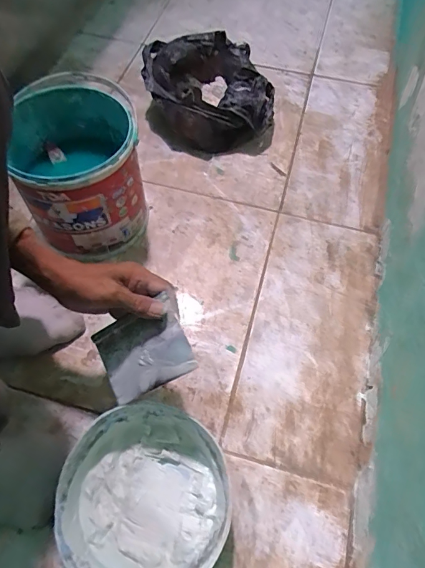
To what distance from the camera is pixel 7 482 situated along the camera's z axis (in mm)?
465

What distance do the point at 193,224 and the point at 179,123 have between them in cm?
22.0

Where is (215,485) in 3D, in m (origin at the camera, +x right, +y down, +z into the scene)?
(0.004, 0.238, 0.477)

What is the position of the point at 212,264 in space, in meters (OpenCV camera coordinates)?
(-0.001, -0.032, 0.656)

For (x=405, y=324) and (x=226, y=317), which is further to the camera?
(x=226, y=317)

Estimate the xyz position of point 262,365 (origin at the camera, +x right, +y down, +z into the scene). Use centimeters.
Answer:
(7.0, 11.6, 57.3)

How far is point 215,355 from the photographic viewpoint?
578mm

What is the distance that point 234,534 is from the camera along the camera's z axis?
1.543 feet

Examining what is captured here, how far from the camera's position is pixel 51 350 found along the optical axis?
22.74 inches

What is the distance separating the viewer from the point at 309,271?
25.66 inches

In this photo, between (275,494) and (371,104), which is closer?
(275,494)

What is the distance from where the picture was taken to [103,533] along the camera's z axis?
459mm

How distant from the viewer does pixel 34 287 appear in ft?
1.995

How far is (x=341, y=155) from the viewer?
2.600 ft

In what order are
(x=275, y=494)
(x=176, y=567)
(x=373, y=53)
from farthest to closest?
(x=373, y=53) > (x=275, y=494) > (x=176, y=567)

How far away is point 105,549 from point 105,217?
1.371 ft

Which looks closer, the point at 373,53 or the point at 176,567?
the point at 176,567

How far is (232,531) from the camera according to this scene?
472mm

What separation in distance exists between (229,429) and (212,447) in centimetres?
6.9

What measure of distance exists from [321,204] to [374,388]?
1.093 feet

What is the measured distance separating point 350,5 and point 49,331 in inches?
45.20

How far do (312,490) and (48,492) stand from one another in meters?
0.316

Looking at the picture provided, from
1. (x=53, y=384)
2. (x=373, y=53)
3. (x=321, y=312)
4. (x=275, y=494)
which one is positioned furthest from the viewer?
(x=373, y=53)
